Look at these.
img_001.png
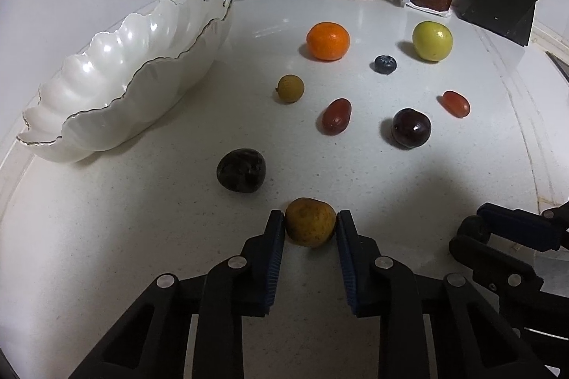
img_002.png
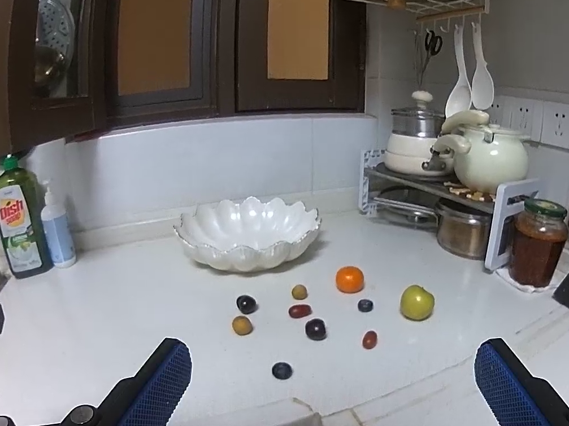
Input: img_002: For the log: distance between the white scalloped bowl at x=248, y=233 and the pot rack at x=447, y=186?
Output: About 42.7 cm apart.
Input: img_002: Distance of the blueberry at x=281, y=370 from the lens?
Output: 36.5 cm.
